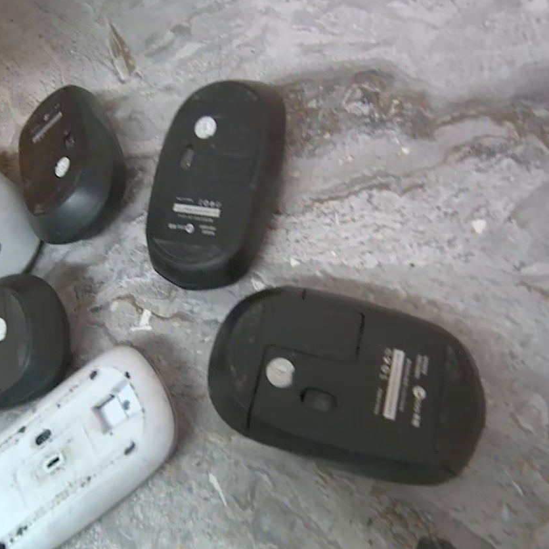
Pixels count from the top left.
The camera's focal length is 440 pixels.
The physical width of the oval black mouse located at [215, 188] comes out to 6 cm.
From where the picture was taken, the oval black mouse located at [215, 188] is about 20 cm away.
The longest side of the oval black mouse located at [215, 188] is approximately 9 cm.
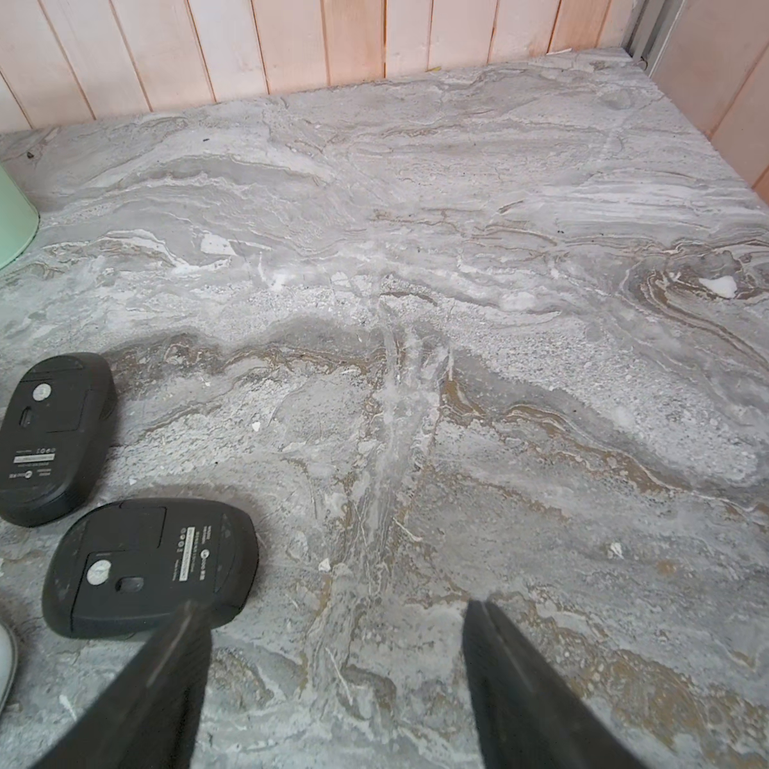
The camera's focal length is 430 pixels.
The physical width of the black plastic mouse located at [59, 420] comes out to 6 cm.
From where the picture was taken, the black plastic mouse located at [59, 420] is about 24 cm away.
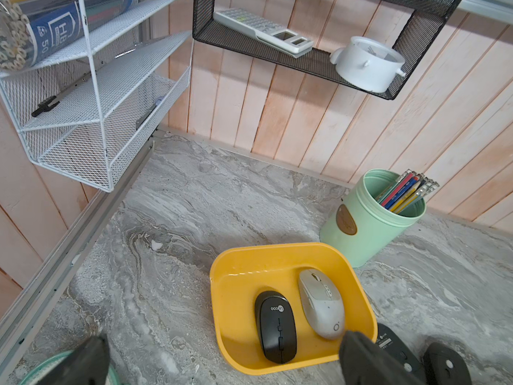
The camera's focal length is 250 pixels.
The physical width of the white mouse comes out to 6 cm.
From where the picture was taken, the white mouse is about 38 cm away.
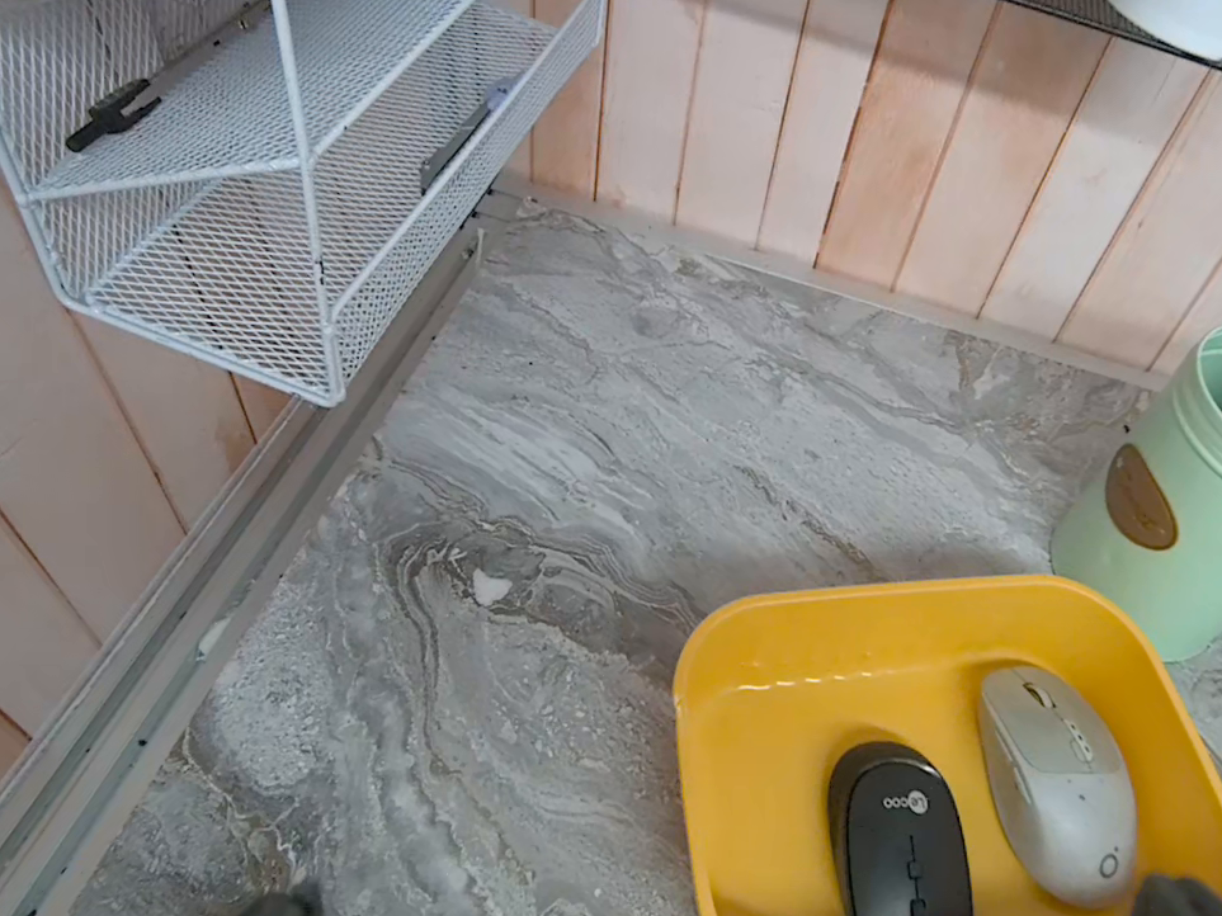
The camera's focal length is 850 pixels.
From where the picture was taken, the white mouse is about 38 cm away.
